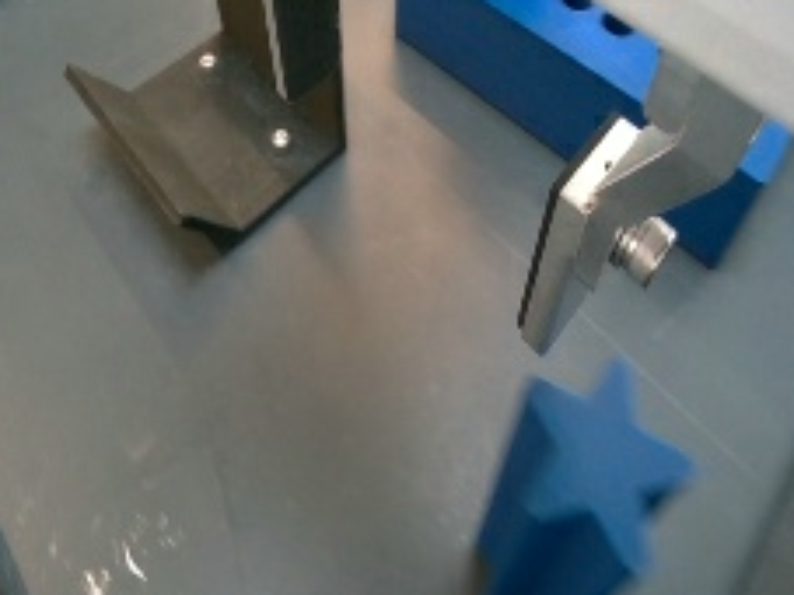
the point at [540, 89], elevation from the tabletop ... 1.0 inches
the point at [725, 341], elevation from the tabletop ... 0.0 inches
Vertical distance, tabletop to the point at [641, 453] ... 3.9 inches
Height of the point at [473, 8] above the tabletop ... 1.6 inches
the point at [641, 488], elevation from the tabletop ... 3.9 inches
